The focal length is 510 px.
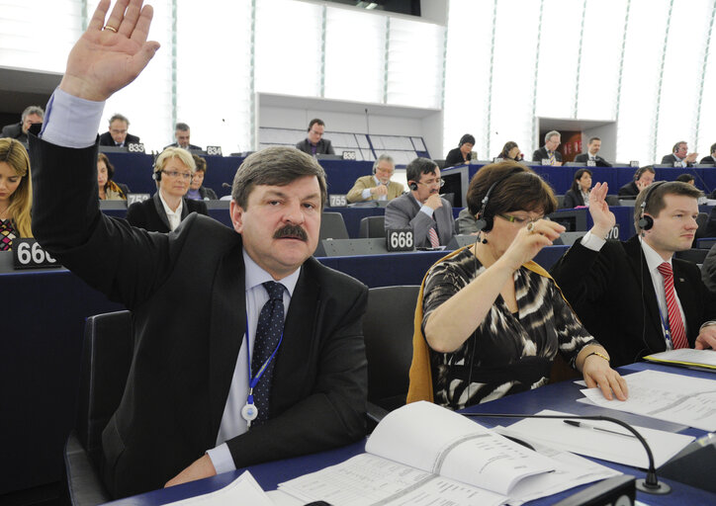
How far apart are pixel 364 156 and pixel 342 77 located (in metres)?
1.87

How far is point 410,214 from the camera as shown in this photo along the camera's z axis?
4.23 m

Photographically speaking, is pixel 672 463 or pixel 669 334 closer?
pixel 672 463

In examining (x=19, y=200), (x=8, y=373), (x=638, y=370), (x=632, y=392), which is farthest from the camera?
(x=19, y=200)

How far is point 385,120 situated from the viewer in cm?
1291

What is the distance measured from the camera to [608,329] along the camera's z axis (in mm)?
2027

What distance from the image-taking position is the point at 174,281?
108cm

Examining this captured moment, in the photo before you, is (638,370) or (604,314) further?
(604,314)

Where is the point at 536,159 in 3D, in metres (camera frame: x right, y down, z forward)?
(3.33, -1.75, 9.54)

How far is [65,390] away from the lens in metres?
1.96

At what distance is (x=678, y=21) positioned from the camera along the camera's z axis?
13.6 metres

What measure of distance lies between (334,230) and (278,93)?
771cm

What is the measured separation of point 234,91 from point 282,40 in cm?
152

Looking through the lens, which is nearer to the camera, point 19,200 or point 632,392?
point 632,392

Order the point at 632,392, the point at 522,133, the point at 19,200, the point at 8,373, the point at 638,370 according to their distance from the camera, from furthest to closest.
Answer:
the point at 522,133 > the point at 19,200 > the point at 8,373 > the point at 638,370 > the point at 632,392

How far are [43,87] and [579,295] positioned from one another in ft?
35.8

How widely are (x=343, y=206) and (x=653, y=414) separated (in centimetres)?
466

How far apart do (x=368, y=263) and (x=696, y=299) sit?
1.52 meters

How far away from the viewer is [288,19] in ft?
35.5

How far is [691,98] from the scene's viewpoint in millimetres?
14227

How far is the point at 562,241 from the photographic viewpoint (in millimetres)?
4016

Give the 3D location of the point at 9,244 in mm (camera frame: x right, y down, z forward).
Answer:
(-1737, -42, 2545)

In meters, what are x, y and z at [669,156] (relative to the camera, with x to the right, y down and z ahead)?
(6.38, -1.98, 10.47)
